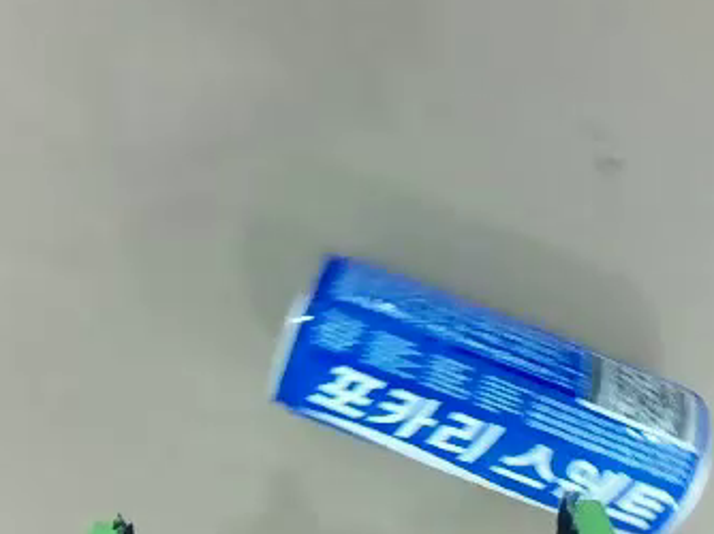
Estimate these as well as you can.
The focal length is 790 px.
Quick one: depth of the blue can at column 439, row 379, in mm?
219 mm
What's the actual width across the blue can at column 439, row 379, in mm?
49 mm
